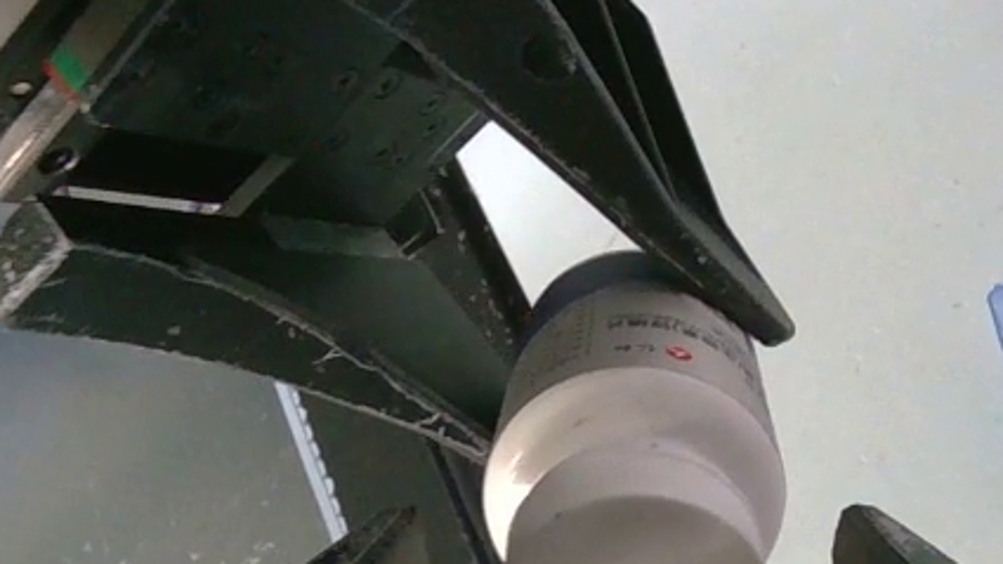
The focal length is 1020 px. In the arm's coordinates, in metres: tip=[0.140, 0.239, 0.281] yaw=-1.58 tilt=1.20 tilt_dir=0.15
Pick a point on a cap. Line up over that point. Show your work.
Cap: at (636, 551)
Going straight down, the gripper lands at: (630, 519)
Error right in the picture ~ 0.003 m
Error up in the picture ~ -0.006 m
Picture right, in the arm's axes = (cos(yaw), sin(yaw)) = (cos(-1.58), sin(-1.58)) = (-0.009, -1.000)
Picture up, in the arm's axes = (-sin(yaw), cos(yaw)) = (1.000, -0.009)
Move = error right * picture right + error up * picture up = 0.003 * (-0.009, -1.000) + (-0.006) * (1.000, -0.009) = (-0.006, -0.003) m
Target = tip + move = (0.140, 0.239) + (-0.006, -0.003) = (0.134, 0.236) m
Distance to move = sqrt((-0.006)**2 + (-0.003)**2) = 0.007 m
Already lined up (within 0.02 m)? 0.007 < 0.02, so yes
